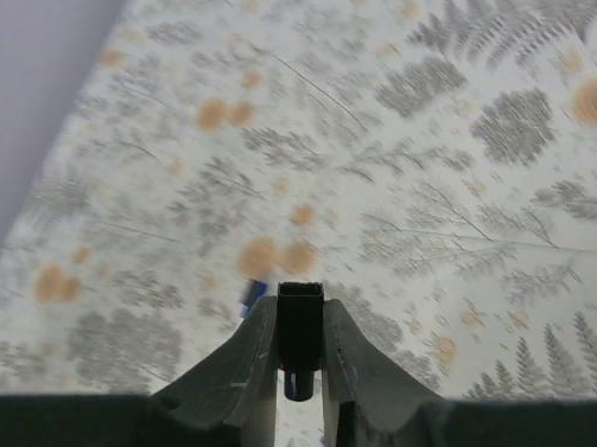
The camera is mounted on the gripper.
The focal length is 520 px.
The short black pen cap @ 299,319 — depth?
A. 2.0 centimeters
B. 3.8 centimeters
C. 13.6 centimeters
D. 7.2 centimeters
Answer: C
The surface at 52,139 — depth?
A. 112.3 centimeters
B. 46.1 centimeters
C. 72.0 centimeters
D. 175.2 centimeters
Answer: C
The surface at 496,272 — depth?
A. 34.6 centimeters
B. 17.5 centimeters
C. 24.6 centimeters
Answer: A
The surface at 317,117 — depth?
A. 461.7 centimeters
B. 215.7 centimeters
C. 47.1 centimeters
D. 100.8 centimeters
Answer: C
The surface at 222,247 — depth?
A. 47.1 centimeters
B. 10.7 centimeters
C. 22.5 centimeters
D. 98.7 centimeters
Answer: A
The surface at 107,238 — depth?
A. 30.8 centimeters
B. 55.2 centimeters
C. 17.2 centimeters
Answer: B
